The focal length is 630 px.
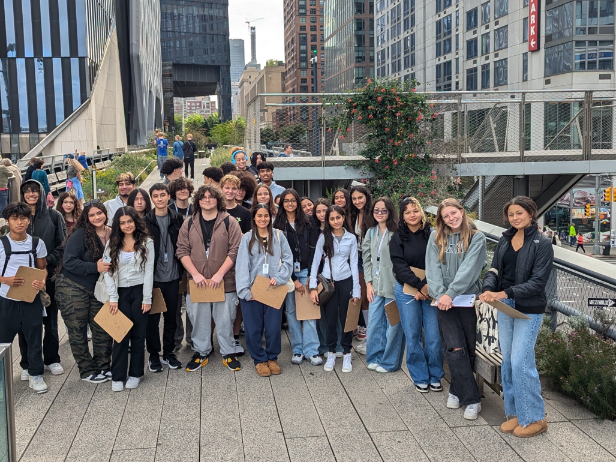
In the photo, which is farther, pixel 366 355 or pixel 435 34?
pixel 435 34

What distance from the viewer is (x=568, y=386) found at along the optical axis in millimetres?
5465

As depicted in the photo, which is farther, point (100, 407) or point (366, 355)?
point (366, 355)

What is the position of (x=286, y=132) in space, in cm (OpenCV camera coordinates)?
(-45, -207, 1328)

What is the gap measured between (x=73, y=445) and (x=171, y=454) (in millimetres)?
823

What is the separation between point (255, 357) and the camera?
6554 mm

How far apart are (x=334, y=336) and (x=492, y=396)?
1720 millimetres

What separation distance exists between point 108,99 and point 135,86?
1240cm

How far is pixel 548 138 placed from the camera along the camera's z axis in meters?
13.7

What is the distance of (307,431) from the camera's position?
16.9ft

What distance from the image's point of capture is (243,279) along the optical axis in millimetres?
6451

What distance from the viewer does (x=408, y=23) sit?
79916 millimetres

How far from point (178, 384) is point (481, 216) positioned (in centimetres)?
1058

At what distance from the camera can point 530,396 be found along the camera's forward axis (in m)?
4.95

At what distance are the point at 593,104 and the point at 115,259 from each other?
11354 millimetres

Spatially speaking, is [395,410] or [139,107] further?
[139,107]

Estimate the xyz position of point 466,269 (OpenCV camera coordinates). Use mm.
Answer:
(1328, 325, 5332)

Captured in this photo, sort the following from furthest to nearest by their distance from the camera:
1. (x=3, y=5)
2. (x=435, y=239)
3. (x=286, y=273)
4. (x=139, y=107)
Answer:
1. (x=139, y=107)
2. (x=3, y=5)
3. (x=286, y=273)
4. (x=435, y=239)

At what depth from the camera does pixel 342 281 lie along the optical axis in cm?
668

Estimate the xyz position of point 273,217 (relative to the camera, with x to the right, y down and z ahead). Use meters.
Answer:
(-0.39, -0.15, 7.14)

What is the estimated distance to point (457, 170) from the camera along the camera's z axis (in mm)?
13471

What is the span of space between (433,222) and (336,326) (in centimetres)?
177

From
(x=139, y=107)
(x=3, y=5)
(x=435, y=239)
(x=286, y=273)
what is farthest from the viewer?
(x=139, y=107)
